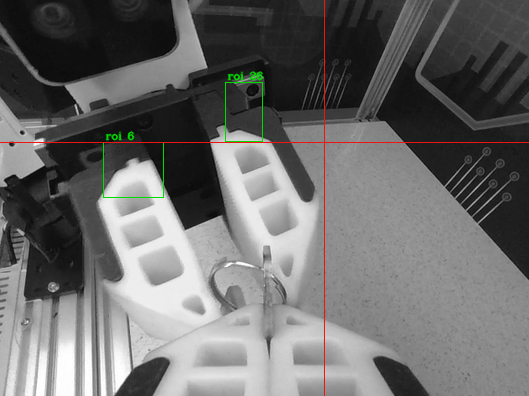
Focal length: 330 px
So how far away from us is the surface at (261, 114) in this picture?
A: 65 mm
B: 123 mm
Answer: B
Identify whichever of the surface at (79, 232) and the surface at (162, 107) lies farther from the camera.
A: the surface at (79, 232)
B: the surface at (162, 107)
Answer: A
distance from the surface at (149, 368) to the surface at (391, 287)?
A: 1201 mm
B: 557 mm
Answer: B
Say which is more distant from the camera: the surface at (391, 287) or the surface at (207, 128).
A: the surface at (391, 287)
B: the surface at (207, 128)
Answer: A
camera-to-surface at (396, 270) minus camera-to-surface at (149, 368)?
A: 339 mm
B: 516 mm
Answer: B
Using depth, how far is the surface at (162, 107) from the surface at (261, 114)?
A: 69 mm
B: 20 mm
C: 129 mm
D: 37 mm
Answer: D
